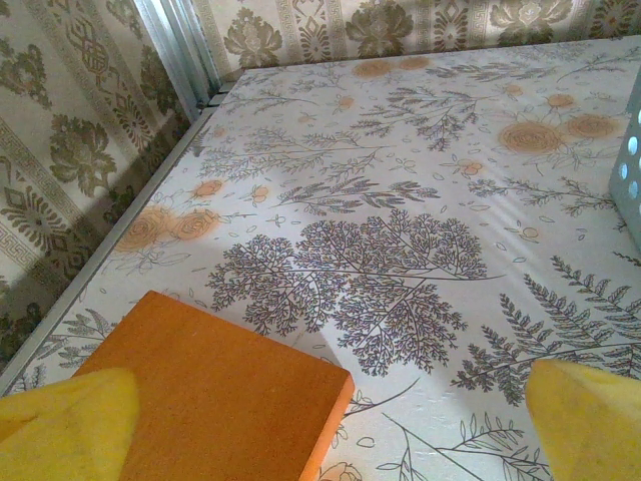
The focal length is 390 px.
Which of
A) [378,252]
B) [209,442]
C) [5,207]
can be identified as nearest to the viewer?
[209,442]

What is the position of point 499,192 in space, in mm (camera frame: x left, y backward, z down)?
(-108, -239, -30)

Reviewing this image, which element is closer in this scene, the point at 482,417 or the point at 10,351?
the point at 482,417

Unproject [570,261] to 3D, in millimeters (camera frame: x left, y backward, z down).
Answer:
(-125, -197, 10)

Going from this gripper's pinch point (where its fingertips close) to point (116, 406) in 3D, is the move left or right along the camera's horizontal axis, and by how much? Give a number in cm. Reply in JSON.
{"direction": "left", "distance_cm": 4.8}

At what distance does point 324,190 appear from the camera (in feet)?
0.883

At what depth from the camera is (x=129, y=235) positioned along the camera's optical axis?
0.897ft

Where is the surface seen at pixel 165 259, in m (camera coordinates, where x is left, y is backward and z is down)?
(0.102, -0.250, 0.011)

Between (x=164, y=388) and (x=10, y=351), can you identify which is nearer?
(x=164, y=388)

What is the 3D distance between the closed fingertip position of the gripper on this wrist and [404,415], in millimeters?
83

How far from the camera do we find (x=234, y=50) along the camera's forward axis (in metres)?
0.446

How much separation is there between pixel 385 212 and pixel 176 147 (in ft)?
0.741

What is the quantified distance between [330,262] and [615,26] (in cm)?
36.0

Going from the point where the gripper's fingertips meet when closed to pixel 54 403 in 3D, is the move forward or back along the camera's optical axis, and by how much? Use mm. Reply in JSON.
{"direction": "back", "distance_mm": 20}

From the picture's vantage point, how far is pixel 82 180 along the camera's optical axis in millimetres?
336

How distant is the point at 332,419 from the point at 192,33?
1.445 ft

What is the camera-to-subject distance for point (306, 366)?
6.45 inches

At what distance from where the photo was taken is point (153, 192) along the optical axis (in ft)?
1.006

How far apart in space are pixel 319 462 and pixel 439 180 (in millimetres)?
181

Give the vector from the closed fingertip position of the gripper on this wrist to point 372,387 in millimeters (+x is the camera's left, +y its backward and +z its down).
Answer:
(-19, -77, 30)

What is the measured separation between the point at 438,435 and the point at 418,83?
0.976ft

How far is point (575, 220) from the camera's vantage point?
21.4cm

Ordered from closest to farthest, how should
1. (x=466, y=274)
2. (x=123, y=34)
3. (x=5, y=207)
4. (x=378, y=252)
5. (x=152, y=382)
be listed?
(x=152, y=382)
(x=466, y=274)
(x=378, y=252)
(x=5, y=207)
(x=123, y=34)

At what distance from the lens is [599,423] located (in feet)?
0.230

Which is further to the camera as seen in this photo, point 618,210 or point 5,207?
point 5,207

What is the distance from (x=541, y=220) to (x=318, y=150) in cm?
16.4

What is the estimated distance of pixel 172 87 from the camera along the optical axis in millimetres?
447
